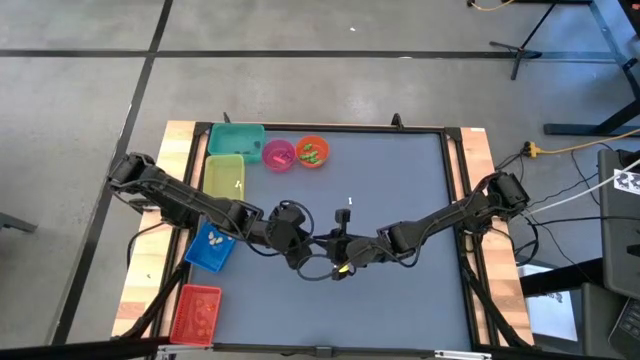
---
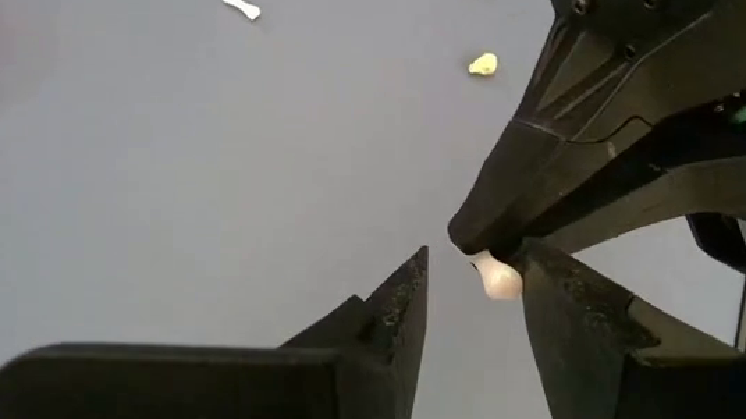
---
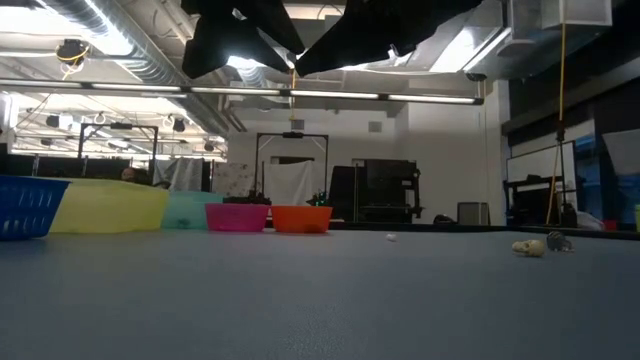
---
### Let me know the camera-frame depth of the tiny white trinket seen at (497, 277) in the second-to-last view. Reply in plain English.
I'd say 10.5 cm.

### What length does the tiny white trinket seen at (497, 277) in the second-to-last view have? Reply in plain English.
around 1.3 cm

